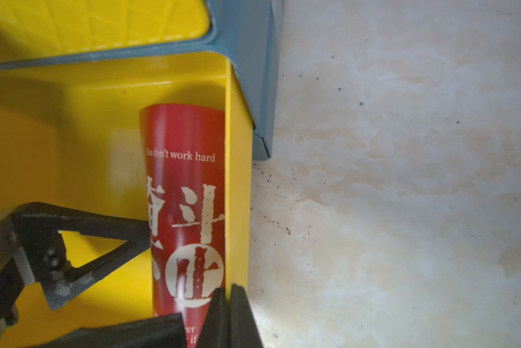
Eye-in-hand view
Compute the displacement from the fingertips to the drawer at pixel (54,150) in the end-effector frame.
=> left: 0.152 m, up: 0.023 m, forward: 0.104 m
